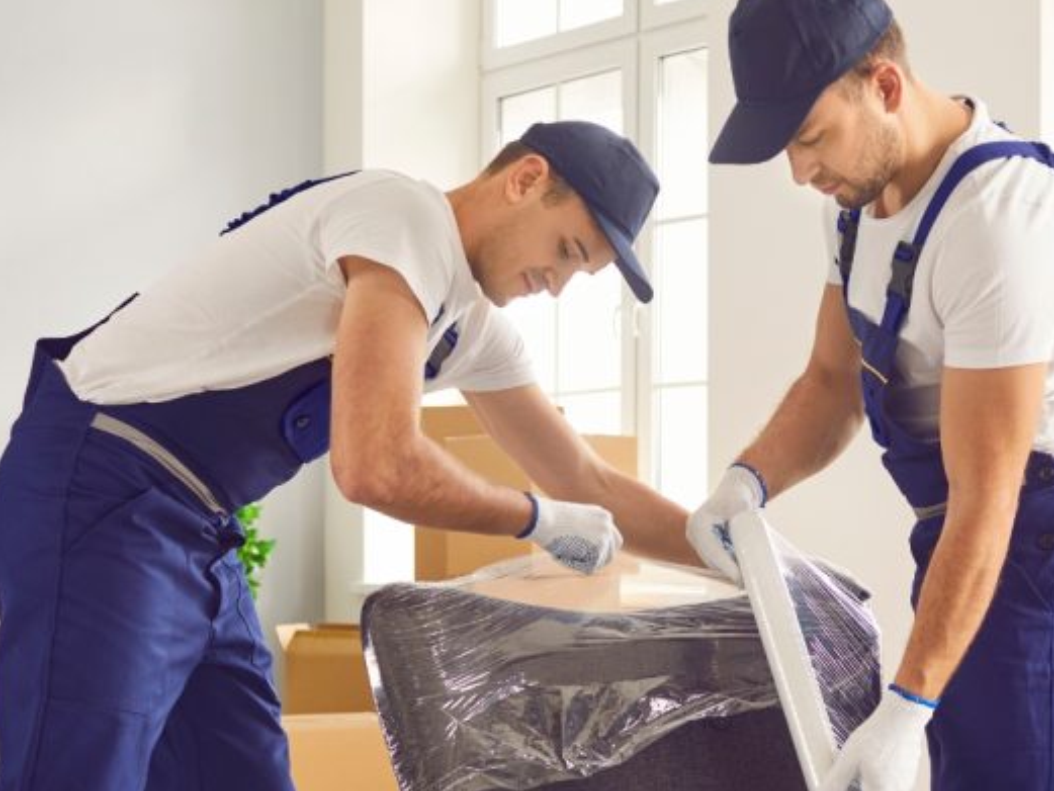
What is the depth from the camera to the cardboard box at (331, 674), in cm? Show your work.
Opposite edges: (279, 670), (366, 670)
Physical size parallel to the image plane ~ 21.7 cm
Size in the image = 366 - 279 = 87 px
Focal length ~ 1930 px
Depth = focal length * physical size / size in the image = 1930 * 21.7 / 87 = 481.4 cm
